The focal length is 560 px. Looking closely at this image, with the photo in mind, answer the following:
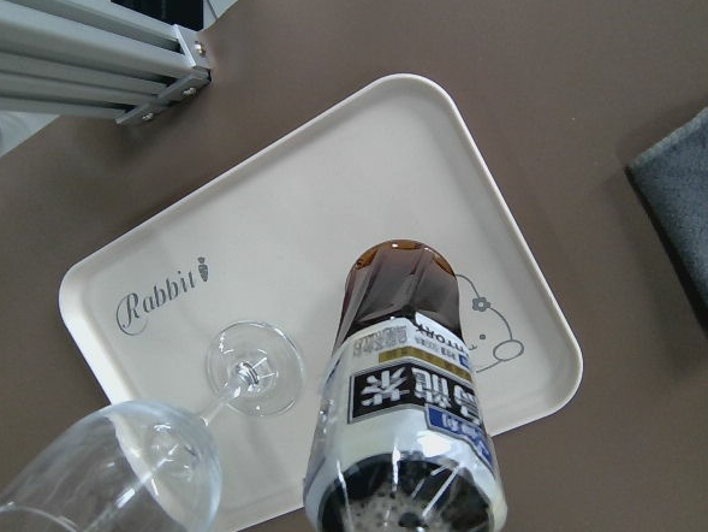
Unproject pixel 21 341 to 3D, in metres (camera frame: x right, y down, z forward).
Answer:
(-0.255, 0.058, 0.426)

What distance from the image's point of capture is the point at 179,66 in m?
0.311

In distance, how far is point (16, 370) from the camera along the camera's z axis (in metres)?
0.433

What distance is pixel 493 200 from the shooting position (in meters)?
0.323

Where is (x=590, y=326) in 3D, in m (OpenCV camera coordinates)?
(0.140, 0.036, 0.329)

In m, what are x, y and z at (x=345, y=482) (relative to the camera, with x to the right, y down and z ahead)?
(-0.002, 0.057, 0.148)

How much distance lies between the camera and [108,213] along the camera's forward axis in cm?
38.5

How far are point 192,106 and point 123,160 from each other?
0.064 metres

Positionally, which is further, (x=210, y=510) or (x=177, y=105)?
(x=177, y=105)

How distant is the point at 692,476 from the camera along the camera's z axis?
0.333m

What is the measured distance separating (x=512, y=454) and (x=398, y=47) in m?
0.260

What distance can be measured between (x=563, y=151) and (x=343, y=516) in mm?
244

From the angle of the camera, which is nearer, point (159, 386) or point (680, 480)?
point (680, 480)

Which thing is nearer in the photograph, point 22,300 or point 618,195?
point 618,195

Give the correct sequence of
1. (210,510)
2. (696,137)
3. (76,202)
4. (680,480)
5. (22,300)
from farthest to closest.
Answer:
1. (22,300)
2. (76,202)
3. (680,480)
4. (696,137)
5. (210,510)

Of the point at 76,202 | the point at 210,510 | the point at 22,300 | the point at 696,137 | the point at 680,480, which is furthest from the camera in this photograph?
the point at 22,300

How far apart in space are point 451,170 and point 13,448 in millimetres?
409

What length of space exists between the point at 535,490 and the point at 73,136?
1.265ft

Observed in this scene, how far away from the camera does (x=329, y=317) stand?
0.363 meters

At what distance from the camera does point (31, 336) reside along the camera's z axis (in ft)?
1.386

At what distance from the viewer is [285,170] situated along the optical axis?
34.9cm

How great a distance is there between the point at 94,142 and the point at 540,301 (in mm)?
308

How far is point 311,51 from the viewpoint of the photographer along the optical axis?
331 millimetres
